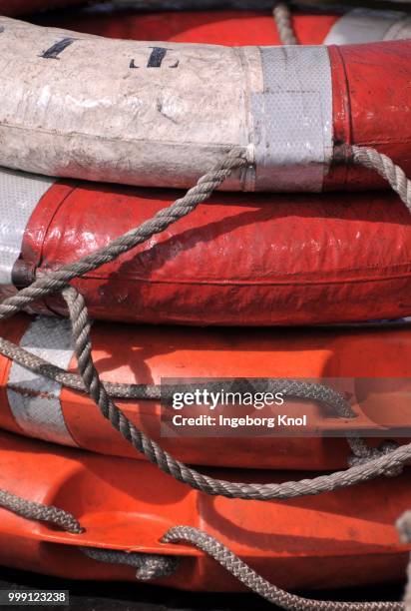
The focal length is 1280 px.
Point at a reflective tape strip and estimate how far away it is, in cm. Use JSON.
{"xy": [293, 119], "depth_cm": 88.7}
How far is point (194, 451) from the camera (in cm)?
95.3
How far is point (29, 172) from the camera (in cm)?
96.7
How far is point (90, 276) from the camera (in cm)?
91.1
